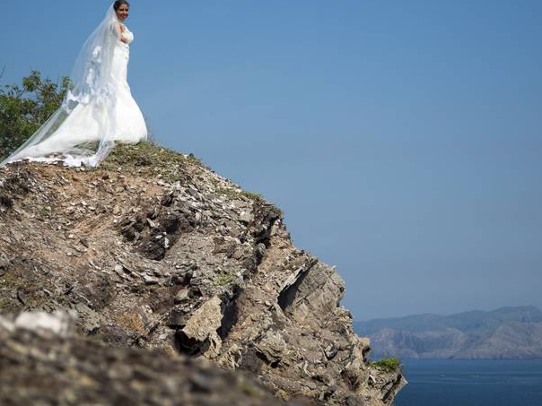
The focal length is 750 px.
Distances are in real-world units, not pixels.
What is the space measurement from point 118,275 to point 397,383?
10.8 metres

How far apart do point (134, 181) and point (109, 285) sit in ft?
14.8

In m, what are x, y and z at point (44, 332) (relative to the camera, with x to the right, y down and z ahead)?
(-2.45, 1.40, 8.24)

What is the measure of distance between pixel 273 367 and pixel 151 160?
8054mm

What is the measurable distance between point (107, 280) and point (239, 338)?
3919 mm

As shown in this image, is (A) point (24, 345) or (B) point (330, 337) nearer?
(A) point (24, 345)

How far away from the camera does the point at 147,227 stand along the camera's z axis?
22220 mm

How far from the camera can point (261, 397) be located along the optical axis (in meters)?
7.77

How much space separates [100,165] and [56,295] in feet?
22.0

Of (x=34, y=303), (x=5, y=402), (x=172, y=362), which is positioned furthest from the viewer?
(x=34, y=303)

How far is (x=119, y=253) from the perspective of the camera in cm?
2127

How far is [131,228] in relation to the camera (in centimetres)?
2215

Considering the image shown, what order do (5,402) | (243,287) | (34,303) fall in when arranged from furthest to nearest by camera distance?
1. (243,287)
2. (34,303)
3. (5,402)

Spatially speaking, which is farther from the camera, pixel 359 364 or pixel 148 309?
pixel 359 364

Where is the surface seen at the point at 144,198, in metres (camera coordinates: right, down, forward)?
(-3.86, -0.14, 22.95)

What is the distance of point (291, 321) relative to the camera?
23.5m

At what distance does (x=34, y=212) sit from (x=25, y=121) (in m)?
14.0

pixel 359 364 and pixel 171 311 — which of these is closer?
pixel 171 311

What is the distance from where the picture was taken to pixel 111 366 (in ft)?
25.4

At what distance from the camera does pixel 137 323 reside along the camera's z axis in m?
19.4

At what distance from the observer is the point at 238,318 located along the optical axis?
848 inches

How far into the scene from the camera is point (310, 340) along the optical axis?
23.1 meters

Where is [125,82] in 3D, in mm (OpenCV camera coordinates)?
(-4960, -4122, 25568)
